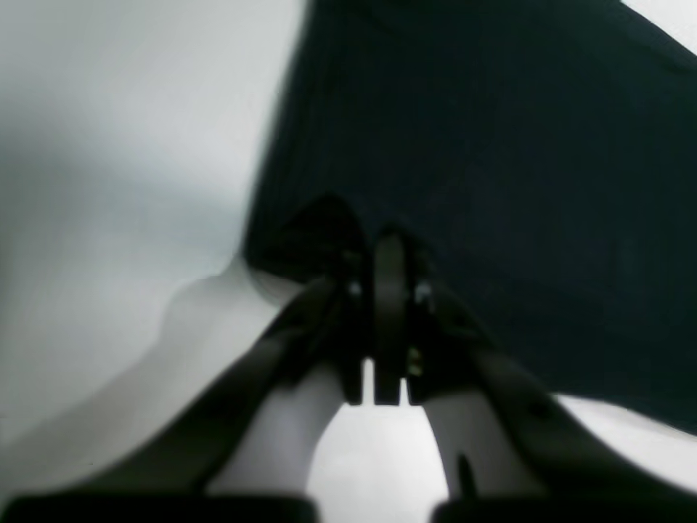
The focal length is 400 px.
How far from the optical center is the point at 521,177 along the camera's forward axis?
0.859 feet

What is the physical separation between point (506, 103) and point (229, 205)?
0.199 metres

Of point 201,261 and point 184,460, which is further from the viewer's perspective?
point 201,261

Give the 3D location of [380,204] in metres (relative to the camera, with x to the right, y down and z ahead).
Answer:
(0.019, -0.034, 0.233)

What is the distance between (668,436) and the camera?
249 millimetres

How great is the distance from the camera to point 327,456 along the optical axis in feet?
0.656

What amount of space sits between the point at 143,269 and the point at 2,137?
87 millimetres

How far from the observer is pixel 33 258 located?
189 millimetres

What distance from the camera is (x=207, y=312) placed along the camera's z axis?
0.201 m

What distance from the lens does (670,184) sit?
0.297 metres

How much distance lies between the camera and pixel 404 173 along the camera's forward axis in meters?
0.241

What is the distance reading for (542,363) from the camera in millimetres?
237

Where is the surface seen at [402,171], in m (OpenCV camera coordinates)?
(0.034, -0.055, 0.240)

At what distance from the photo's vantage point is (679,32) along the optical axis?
1.106 feet

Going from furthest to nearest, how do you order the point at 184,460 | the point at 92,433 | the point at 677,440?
the point at 677,440 > the point at 92,433 > the point at 184,460

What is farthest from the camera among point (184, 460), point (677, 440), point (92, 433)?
point (677, 440)

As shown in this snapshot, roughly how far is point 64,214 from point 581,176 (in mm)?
316

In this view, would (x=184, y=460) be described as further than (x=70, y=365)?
No

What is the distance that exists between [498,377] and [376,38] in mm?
247

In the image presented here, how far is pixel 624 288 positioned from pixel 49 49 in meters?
0.375

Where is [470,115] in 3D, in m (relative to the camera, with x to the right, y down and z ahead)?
(0.082, -0.098, 0.260)

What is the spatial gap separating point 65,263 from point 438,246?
0.624 feet
